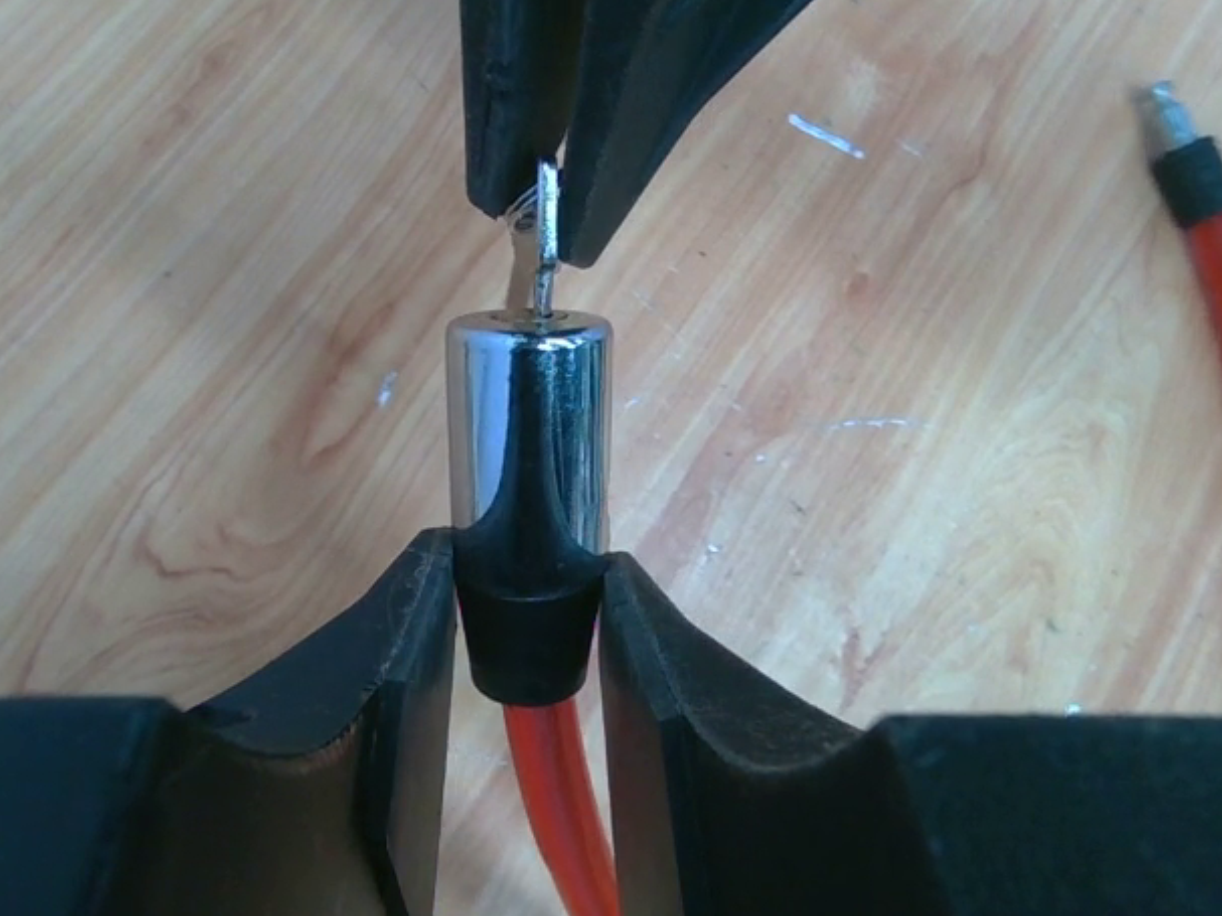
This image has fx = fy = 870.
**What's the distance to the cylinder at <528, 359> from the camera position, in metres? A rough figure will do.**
approximately 0.12 m

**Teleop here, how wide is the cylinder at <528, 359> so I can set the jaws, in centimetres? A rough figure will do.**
approximately 2 cm

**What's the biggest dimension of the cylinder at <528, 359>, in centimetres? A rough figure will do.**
approximately 6 cm

